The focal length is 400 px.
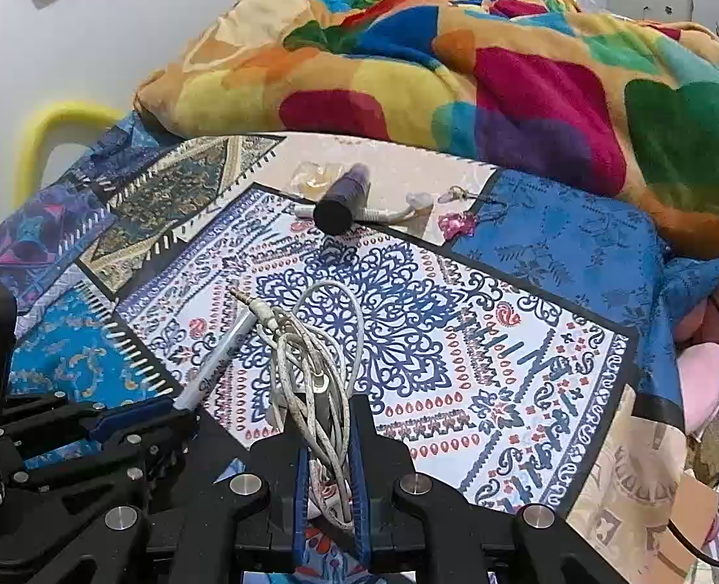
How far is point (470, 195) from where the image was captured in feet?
0.935

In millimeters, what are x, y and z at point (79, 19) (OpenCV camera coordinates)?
(-867, -909, 816)

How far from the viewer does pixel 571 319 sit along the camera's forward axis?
207 millimetres

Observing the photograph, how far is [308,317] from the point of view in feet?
0.800

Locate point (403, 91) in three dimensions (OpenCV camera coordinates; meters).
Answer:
(0.051, -0.214, 0.386)

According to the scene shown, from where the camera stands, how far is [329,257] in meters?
0.274

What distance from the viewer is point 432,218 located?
27.8cm

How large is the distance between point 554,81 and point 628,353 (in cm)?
26.7

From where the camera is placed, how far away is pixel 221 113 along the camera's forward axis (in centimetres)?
48.6

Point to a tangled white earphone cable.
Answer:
(314, 348)

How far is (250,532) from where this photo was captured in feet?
0.206

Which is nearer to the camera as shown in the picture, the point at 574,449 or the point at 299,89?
the point at 574,449

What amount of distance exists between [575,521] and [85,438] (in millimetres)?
248

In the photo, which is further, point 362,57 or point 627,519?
point 362,57

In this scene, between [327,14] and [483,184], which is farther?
[327,14]

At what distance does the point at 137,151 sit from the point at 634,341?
0.619 m

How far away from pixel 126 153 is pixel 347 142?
381 mm

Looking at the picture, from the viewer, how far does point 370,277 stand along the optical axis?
10.05 inches
